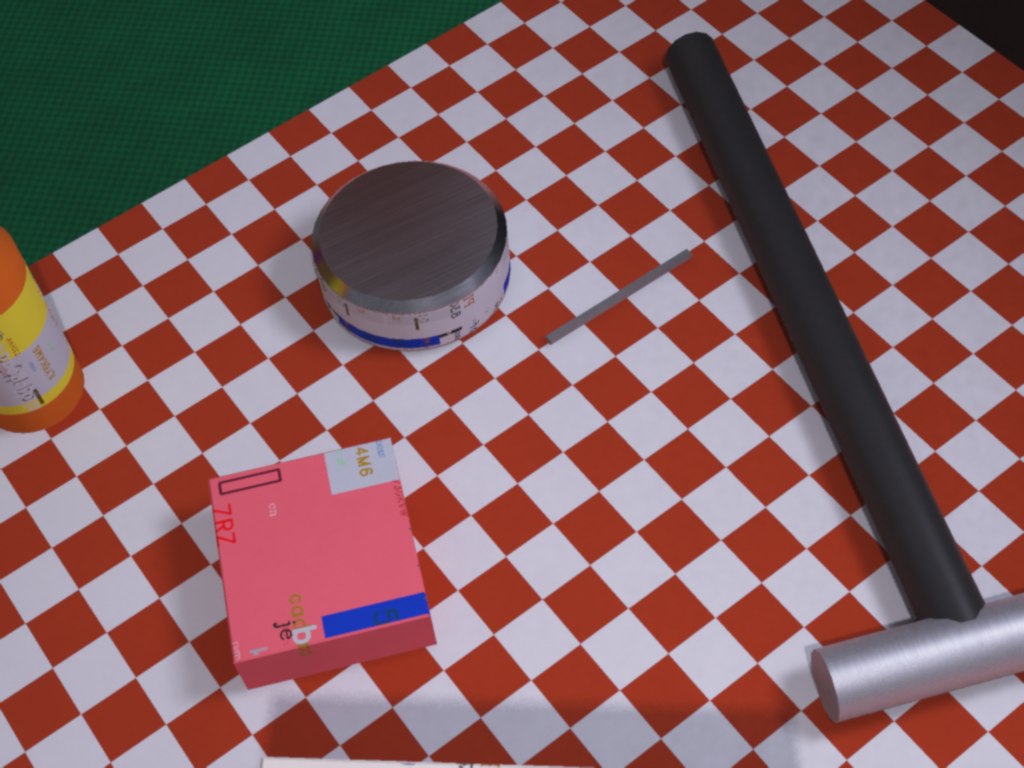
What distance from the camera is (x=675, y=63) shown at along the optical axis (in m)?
0.693

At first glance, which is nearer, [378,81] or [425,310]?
[425,310]

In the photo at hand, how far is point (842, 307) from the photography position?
0.609m

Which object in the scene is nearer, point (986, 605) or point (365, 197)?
point (986, 605)

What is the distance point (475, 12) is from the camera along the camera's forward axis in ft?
6.708

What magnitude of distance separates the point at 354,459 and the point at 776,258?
20.0 cm

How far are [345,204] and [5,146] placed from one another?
1469 millimetres

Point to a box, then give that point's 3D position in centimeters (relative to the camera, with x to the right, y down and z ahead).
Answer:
(318, 564), at (-7.3, 6.8, 54.7)

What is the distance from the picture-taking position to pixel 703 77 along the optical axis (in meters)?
0.678

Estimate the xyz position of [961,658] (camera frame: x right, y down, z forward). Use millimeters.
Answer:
(159, 97, 516)

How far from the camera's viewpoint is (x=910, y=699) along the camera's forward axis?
519 millimetres

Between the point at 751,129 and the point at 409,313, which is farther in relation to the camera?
the point at 751,129

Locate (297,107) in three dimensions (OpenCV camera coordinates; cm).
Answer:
(-28.9, -37.3, 196.1)

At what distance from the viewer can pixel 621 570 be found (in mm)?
569

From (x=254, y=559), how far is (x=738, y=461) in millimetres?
198

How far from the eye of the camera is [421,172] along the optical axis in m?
0.642

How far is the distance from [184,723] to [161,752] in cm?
1.3

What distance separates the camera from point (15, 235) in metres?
1.863
